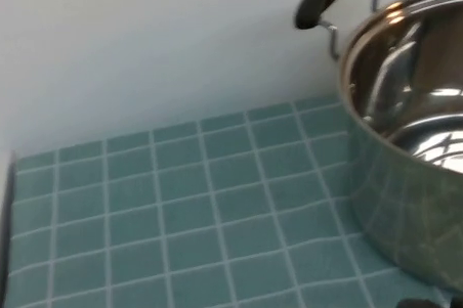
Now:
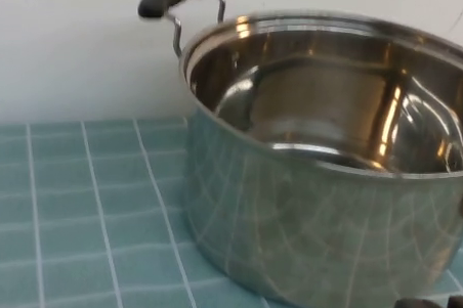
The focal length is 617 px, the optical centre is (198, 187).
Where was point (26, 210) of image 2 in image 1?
[207, 211]
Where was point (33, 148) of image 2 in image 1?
[204, 147]
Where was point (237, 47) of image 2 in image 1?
[391, 32]
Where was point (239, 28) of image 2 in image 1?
[392, 14]
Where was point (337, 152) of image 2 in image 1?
out of view
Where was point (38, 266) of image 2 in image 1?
[226, 267]
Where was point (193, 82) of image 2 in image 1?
[350, 84]
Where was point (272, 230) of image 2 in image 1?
[441, 234]
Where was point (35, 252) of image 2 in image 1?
[221, 253]
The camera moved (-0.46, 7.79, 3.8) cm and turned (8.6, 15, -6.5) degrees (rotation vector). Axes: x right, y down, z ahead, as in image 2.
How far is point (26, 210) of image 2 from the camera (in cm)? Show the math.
Same point in image 1: (207, 211)
Lens distortion: small
Corrected for the turn = (207, 211) rotated by (-8.6, -15, 6.5) degrees = (33, 299)
Shift in y = 299 - 210 = 89 px
Pixels from centre = 299 - 187 = 112 px
Depth = (focal length * move down - pixels from centre * move ahead) / shift = (617 * 7.79 - 112 * 3.8) / 89 = (4806.43 - 425.6) / 89 = 4380.83 / 89 = 49.2 cm
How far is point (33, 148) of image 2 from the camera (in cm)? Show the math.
Same point in image 1: (204, 147)
Lens distortion: small
Corrected for the turn = (204, 147) rotated by (-8.6, -15, 6.5) degrees = (38, 232)
Shift in y = 232 - 148 = 84 px
Pixels from centre = 232 - 187 = 45 px
Depth = (focal length * move down - pixels from centre * move ahead) / shift = (617 * 7.79 - 45 * 3.8) / 84 = (4806.43 - 171) / 84 = 4635.43 / 84 = 55.2 cm
